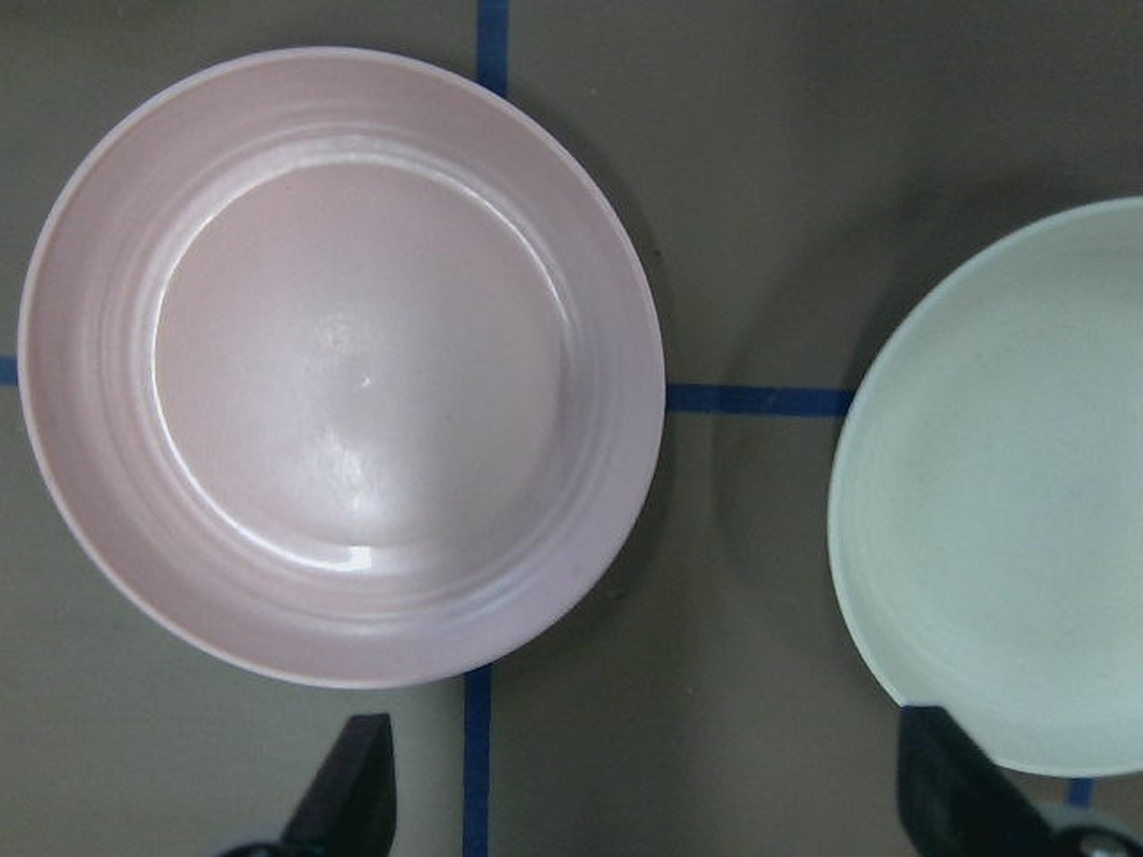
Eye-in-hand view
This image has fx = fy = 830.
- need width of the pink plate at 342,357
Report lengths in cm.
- Probably around 20.5 cm.
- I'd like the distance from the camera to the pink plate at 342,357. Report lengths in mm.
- Somewhere near 280 mm.
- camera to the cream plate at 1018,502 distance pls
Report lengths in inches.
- It's roughly 11.7 in from the lens.
